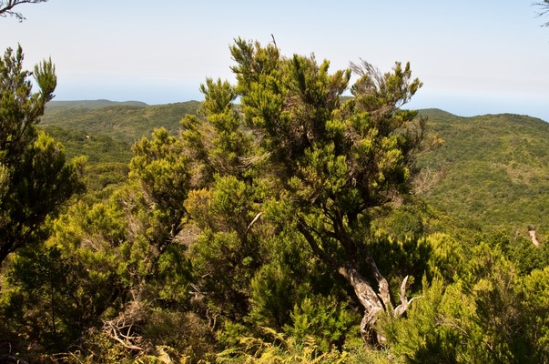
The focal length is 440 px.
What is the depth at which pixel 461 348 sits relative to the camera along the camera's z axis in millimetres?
4595

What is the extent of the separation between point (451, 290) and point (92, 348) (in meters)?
5.94

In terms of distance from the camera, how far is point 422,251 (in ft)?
33.9

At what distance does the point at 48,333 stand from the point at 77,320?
18.9 inches

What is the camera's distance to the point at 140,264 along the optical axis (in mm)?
9504

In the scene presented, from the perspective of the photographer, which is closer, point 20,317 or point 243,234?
point 20,317

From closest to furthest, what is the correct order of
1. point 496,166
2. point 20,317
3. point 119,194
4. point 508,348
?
point 508,348, point 20,317, point 119,194, point 496,166

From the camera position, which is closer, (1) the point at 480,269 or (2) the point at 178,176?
(1) the point at 480,269

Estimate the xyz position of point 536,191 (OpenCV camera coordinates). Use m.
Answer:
(38.22, 1.30, 60.36)

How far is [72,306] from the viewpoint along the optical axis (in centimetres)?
840

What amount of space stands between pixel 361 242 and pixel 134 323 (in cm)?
465

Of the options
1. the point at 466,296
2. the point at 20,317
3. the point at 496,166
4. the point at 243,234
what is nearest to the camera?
the point at 466,296

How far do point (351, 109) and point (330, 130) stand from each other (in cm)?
92

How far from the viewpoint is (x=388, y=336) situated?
6.31 metres

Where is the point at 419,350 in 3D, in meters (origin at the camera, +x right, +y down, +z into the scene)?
(1.55, 1.81, 4.50)

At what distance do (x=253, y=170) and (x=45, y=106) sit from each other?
3.68 metres

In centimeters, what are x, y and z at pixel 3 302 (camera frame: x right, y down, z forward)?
(-441, 201, 787)

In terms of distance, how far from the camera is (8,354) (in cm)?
592

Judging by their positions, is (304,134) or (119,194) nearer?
(304,134)

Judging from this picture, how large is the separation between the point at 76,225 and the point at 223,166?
322cm

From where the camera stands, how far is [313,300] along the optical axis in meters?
9.17

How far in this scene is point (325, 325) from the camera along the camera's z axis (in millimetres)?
8898

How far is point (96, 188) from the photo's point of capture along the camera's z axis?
2898 centimetres
